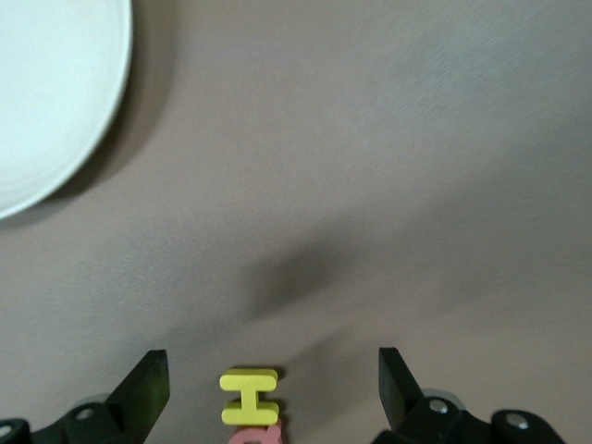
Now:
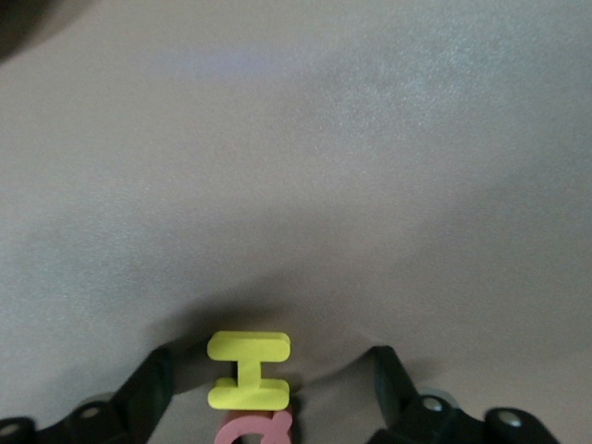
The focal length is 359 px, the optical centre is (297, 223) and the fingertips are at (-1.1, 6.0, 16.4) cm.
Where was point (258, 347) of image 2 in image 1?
[254, 380]
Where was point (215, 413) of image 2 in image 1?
[228, 426]
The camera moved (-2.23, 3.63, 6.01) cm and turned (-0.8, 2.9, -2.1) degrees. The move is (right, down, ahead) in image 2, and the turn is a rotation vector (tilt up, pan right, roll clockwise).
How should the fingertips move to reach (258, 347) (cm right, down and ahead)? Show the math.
In image 1: (254, 380)
Lens distortion: small
Corrected for the turn = (254, 380) rotated by (0.8, -2.9, 2.1) degrees = (230, 373)
Shift in x = 230 - 258 = -28 px
Pixels from centre = 230 - 297 = -67 px
Depth = (focal length * move right - pixels from centre * move ahead) / shift = (359 * (-2.23) - (-67) * 6.01) / (-28) = (-800.57 - (-402.67)) / (-28) = -397.9 / (-28) = 14.2 cm
Right of the camera = (x - centre x) * depth / focal length = (258 - 297) * 14.2 / 359 = -1.5 cm
Down from the camera = (y - centre y) * depth / focal length = (347 - 223) * 14.2 / 359 = 4.9 cm
From the fingertips = (right, down, depth) - fingertips = (-1.5, 4.9, 14.2) - (-1.1, 6.0, 16.4) = (-0.4, -1.1, -2.2) cm
Would the fingertips close on that exact spot? maybe
